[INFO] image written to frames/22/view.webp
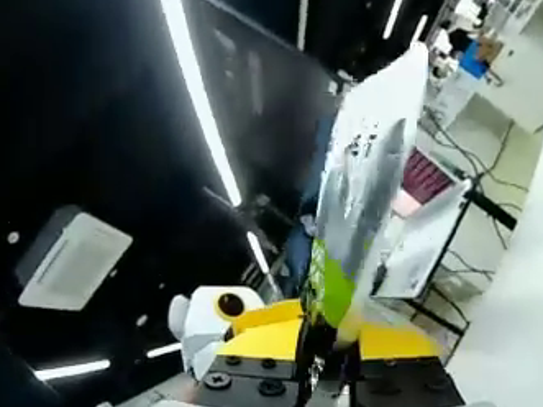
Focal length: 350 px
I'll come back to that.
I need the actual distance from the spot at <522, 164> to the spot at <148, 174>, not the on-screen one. Roughly 3.36 meters.
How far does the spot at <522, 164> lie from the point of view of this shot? Roughly 2.36 meters.
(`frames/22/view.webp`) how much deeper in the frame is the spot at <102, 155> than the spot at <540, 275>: Roughly 2.16 meters.
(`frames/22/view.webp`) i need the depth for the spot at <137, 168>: Roughly 2.95 meters.
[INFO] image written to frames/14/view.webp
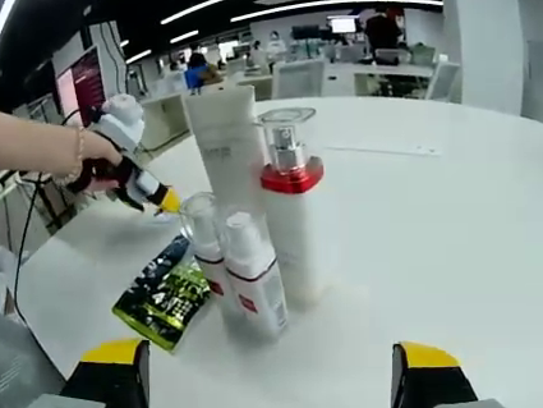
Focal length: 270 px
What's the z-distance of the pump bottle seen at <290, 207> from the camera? Roughly 0.18 meters.
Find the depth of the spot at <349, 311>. Roughly 0.22 meters.
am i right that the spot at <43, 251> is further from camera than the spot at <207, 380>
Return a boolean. True
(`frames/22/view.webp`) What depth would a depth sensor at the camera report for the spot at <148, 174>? Roughly 3.11 meters.
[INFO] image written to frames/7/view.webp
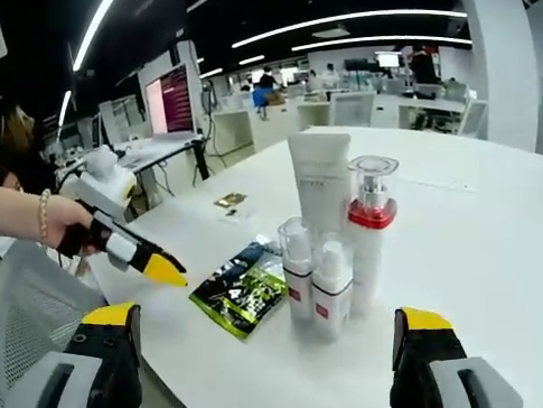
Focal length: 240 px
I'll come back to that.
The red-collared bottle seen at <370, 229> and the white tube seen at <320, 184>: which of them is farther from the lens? The white tube.
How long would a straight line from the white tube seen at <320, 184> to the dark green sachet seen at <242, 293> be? Roughly 0.17 meters.
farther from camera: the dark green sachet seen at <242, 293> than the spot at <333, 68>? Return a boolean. False
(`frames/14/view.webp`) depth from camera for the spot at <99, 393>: Roughly 0.06 meters.
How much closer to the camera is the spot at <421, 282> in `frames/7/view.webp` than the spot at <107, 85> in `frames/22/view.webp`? 1.94 meters.
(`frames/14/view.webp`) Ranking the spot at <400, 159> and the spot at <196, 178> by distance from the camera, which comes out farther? The spot at <196, 178>.
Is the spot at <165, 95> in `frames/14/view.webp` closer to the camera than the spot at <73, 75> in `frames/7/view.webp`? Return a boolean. False
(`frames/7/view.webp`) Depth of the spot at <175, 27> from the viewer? Roughly 0.44 meters.
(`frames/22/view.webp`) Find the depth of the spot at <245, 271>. Roughly 5.32 meters.
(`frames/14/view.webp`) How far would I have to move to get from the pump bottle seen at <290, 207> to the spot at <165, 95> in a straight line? Roughly 3.41 meters.
